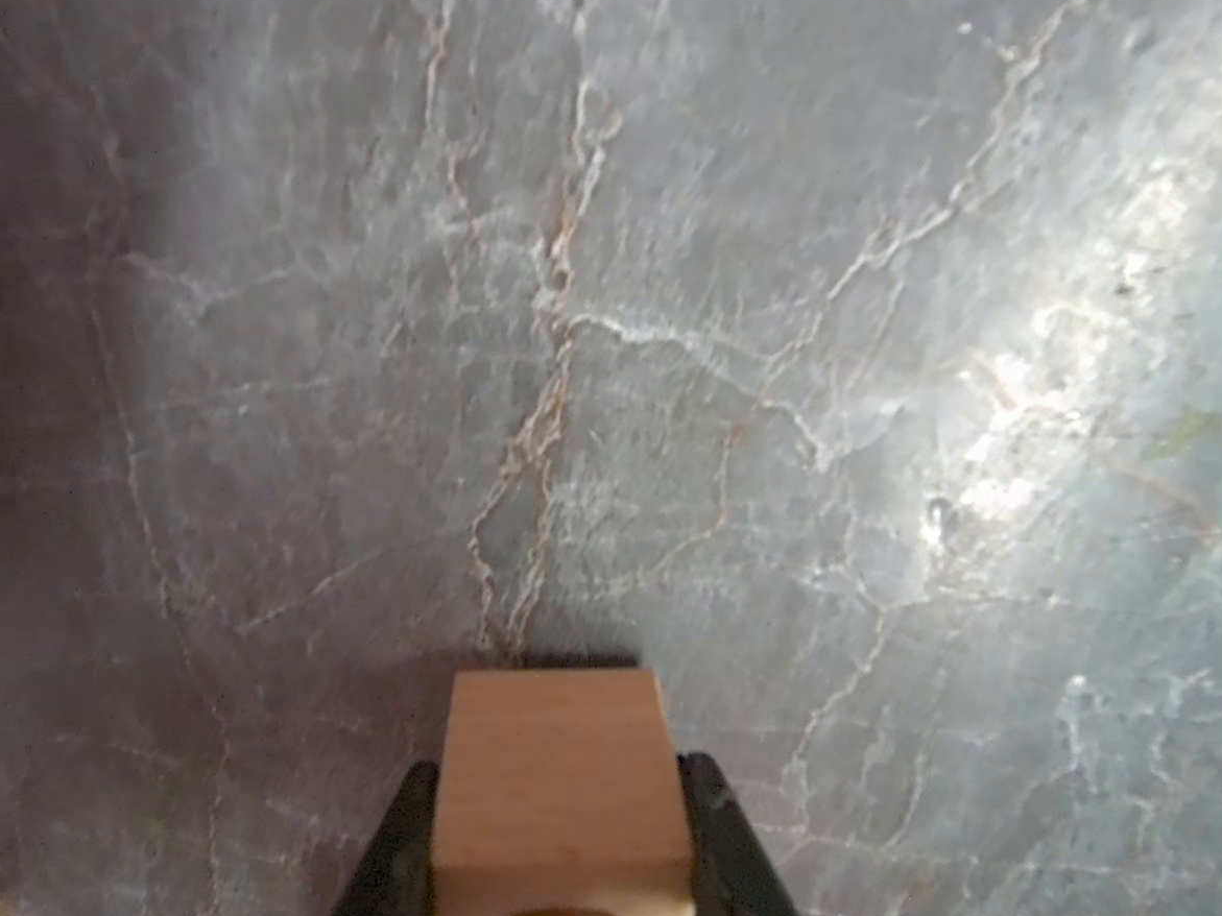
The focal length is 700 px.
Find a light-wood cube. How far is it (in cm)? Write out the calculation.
Location: (562, 834)
Edges: (432, 848), (692, 848)
Size in the image = 692 - 432 = 260 px
Real size ≈ 2.9 cm
Distance from the camera = focal length · real size / size in the image = 700 · 2.9 / 260 = 7.8 cm
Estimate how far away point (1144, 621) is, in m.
0.100
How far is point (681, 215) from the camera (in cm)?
9.0
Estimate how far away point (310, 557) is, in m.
0.109
